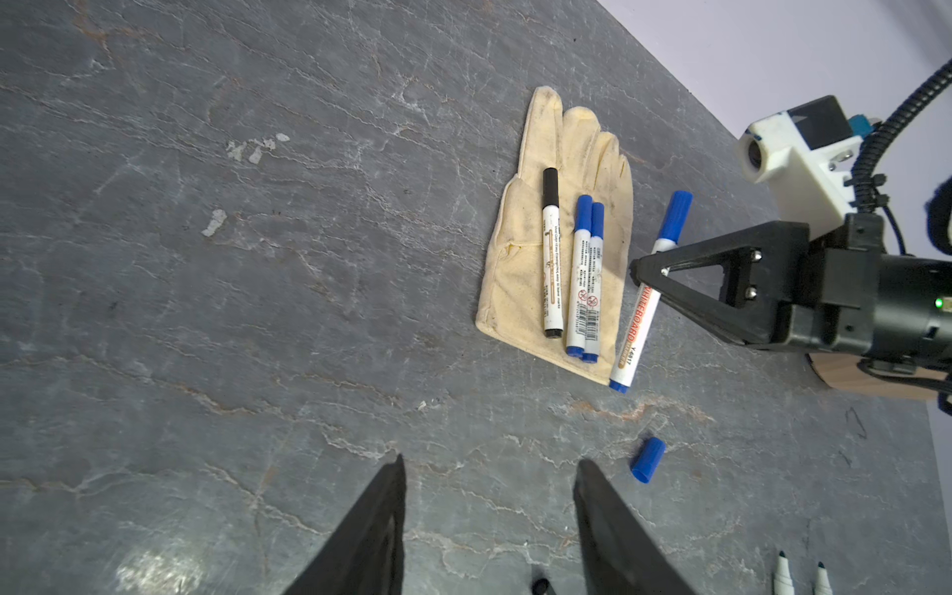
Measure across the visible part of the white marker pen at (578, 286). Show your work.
True size ≈ 13.7 cm
Edges: (574, 356), (585, 195)
Size in the image = √((585 - 574)² + (356 - 195)²) = 161 px
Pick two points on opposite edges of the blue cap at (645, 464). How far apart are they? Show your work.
True size ≈ 3.6 cm
Edges: (638, 479), (658, 438)
Size in the image = √((658 - 638)² + (479 - 438)²) = 46 px
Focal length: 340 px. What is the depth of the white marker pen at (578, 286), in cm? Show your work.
Distance from the camera = focal length · true size / size in the image = 340 · 13.7 / 161 = 28.9 cm
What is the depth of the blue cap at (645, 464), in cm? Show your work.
Distance from the camera = focal length · true size / size in the image = 340 · 3.6 / 46 = 26.6 cm
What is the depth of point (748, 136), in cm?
22.5
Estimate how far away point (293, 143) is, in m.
0.226
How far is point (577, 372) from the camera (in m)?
0.271
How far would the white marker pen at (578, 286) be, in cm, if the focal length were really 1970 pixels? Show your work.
Distance from the camera = focal length · true size / size in the image = 1970 · 13.7 / 161 = 167.6 cm
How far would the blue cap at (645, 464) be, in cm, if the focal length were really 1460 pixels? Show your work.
Distance from the camera = focal length · true size / size in the image = 1460 · 3.6 / 46 = 114.3 cm
